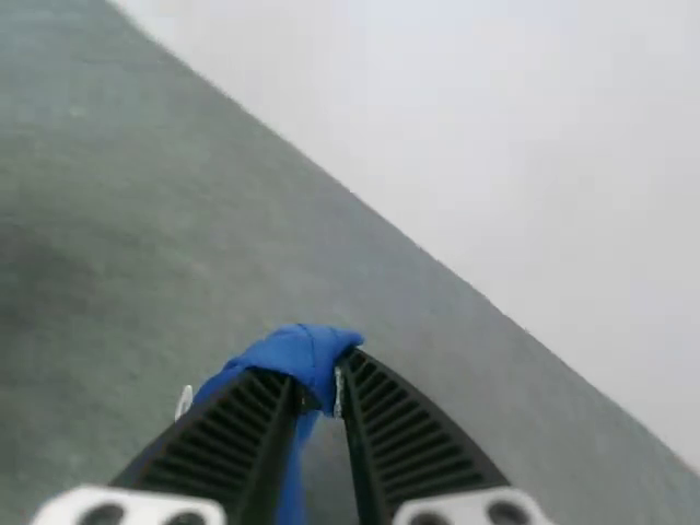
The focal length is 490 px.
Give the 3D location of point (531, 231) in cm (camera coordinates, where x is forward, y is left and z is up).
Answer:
(44.2, -15.2, 2.8)

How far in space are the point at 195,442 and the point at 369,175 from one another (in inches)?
15.66

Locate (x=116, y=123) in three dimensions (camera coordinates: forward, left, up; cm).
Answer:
(40.1, 19.8, 11.3)

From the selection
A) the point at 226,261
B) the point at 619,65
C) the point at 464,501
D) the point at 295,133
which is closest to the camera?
the point at 464,501

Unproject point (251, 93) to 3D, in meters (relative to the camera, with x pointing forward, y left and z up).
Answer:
(0.455, 0.101, 0.156)

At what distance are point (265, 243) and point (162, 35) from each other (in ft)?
0.727

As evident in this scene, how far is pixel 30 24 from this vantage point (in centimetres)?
40.5

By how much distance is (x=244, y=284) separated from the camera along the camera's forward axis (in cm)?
38.7

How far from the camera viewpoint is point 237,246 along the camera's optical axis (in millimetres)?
399

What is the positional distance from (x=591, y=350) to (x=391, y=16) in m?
0.367

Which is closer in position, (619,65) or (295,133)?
(619,65)

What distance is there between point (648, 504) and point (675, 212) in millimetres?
288

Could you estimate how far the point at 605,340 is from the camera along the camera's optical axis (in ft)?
1.585

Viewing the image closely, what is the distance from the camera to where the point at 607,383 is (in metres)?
0.517

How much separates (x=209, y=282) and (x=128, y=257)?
5.9 cm

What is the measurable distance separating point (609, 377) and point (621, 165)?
0.801ft

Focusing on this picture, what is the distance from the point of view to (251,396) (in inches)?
4.04

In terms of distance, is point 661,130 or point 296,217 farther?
point 296,217

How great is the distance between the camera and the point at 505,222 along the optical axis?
0.447 meters

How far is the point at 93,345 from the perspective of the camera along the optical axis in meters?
0.323

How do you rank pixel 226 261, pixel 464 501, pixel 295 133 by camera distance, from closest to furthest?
1. pixel 464 501
2. pixel 226 261
3. pixel 295 133

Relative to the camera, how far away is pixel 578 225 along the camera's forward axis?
0.420m
